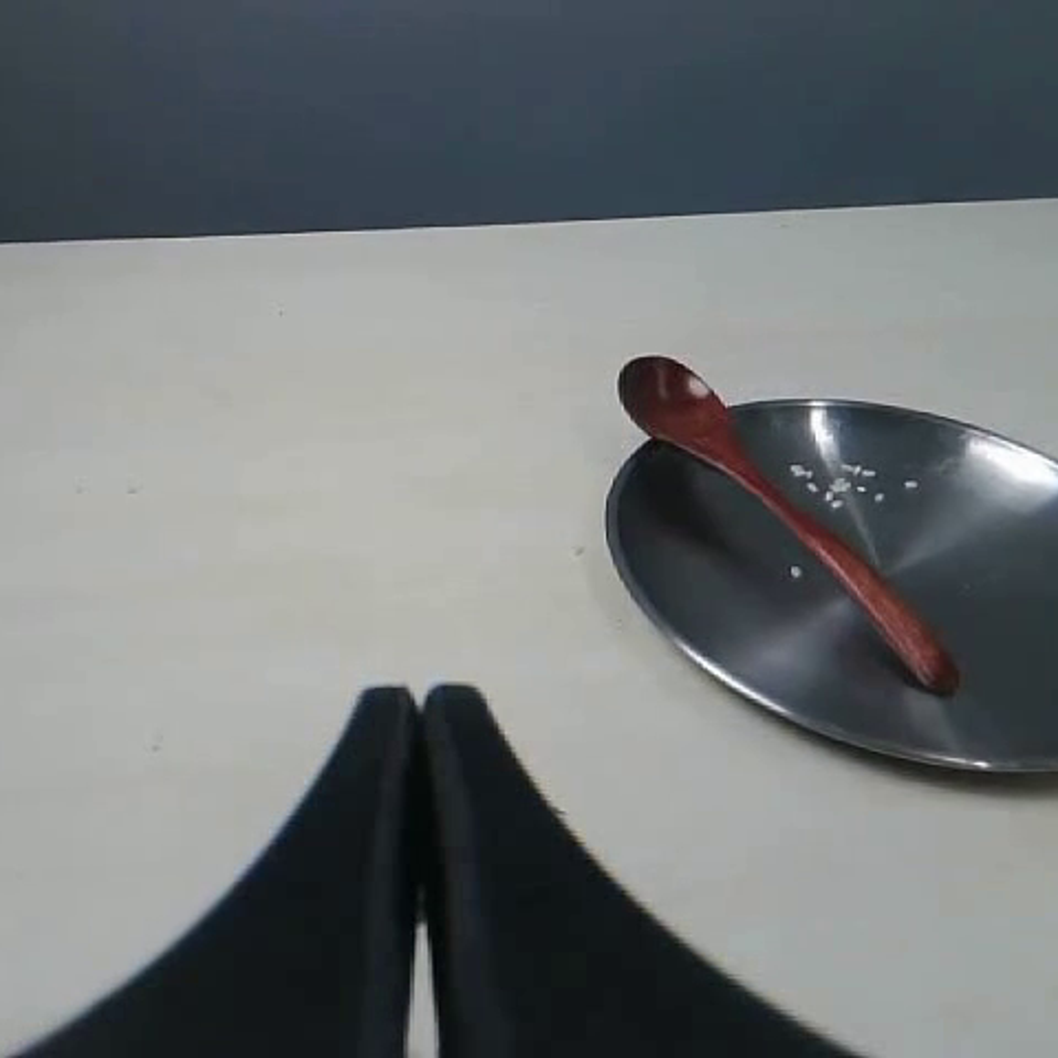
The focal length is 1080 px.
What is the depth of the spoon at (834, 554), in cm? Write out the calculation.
Actual span: about 16.9 cm
Opposite edges: (629, 365), (953, 663)
Span in pixels = sqrt((953 - 629)^2 + (663 - 365)^2) = 440 px
Distance = focal length * actual span / span in pixels = 1080 * 16.9 / 440 = 41.5 cm
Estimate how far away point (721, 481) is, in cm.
43.5
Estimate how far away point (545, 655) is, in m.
0.363
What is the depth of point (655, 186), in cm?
88.3
